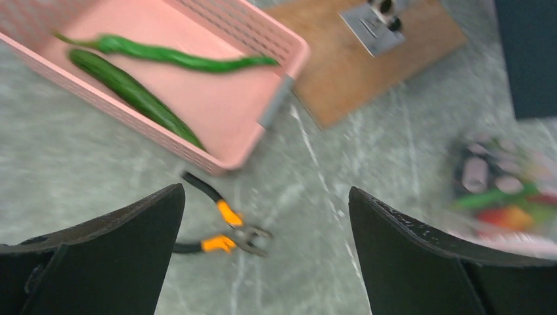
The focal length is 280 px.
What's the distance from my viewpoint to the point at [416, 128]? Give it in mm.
499 mm
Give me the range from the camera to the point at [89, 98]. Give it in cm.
32.4 cm
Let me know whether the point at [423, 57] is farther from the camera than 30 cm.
yes
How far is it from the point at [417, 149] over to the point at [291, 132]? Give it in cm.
22.9 cm
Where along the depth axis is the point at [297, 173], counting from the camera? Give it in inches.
15.9 in
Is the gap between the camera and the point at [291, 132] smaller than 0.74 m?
yes
